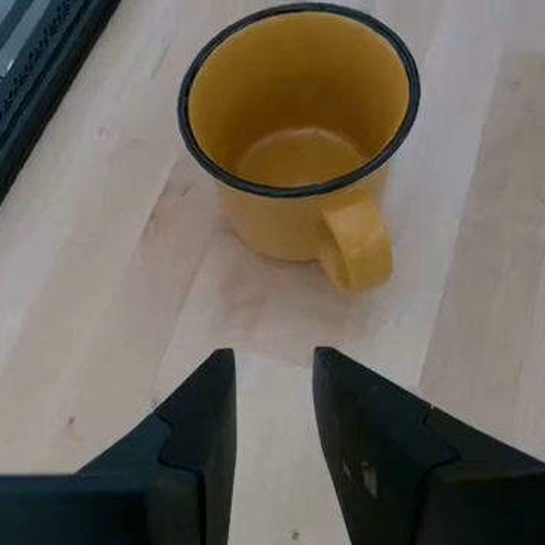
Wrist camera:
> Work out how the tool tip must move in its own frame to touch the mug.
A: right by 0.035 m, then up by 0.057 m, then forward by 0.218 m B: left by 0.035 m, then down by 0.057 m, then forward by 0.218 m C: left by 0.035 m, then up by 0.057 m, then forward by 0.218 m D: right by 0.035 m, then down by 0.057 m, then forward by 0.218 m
A: right by 0.035 m, then up by 0.057 m, then forward by 0.218 m
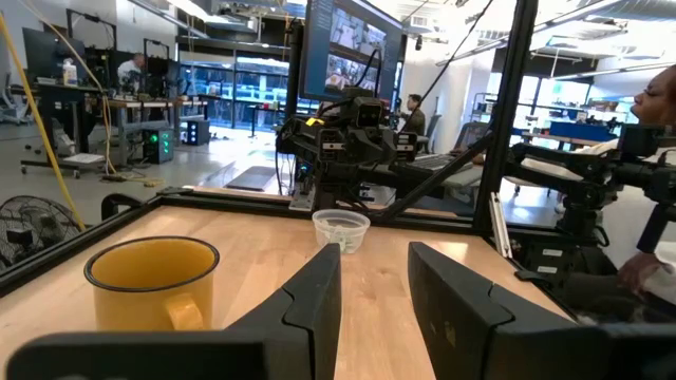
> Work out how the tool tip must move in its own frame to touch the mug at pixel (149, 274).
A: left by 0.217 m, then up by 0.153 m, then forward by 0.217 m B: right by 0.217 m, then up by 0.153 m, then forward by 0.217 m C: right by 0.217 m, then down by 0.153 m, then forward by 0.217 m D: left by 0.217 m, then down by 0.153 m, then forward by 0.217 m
D: left by 0.217 m, then down by 0.153 m, then forward by 0.217 m
